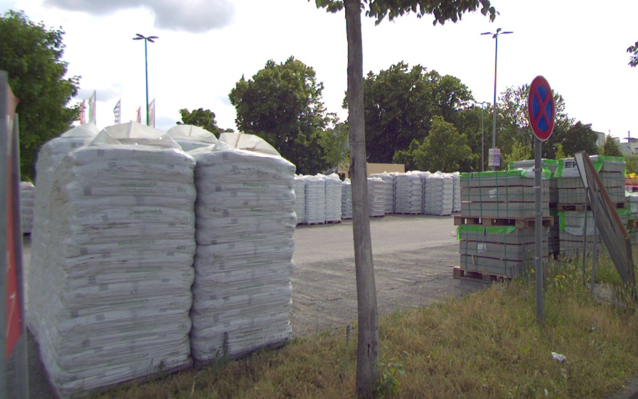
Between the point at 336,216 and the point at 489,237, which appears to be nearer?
the point at 489,237

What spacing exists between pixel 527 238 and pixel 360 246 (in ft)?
19.2

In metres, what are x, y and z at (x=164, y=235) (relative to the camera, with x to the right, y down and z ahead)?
(-1.06, 0.24, 3.32)

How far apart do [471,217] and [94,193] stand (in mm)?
5583

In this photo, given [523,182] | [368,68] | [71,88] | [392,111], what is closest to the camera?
[368,68]

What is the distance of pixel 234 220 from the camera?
3.58 m

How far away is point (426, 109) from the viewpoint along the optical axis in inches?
2862

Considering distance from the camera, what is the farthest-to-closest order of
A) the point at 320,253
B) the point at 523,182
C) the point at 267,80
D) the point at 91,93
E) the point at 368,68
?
the point at 267,80
the point at 91,93
the point at 320,253
the point at 523,182
the point at 368,68

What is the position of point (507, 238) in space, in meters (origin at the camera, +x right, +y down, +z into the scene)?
(2.60, 0.52, 6.23)

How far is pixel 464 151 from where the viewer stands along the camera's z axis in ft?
95.9

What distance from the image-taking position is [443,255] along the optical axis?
962cm

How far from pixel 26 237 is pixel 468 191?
5762 mm

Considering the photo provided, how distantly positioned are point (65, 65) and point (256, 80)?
50098 millimetres

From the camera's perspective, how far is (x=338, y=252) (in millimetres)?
10734

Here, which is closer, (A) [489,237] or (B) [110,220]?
(B) [110,220]

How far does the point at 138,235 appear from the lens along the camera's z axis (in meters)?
3.22

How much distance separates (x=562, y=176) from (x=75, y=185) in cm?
794

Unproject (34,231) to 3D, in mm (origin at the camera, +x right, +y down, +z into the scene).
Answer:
(-1335, 140, 2321)

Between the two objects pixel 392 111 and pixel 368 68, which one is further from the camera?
pixel 392 111

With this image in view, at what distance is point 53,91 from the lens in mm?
16130

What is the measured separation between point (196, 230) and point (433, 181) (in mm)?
20804

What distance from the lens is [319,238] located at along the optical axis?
13965mm

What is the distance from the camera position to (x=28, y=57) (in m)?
15.5
